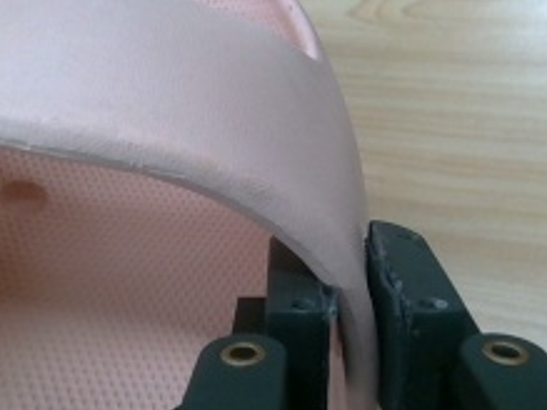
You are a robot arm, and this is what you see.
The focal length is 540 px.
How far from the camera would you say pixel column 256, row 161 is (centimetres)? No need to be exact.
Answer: 8 cm.
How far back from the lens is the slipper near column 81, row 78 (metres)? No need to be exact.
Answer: 0.08 m.
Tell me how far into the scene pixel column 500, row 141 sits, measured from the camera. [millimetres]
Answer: 240 mm.
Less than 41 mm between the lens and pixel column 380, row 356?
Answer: No.
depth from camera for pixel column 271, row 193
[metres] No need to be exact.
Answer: 0.08 m.
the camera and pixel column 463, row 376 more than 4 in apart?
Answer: No.
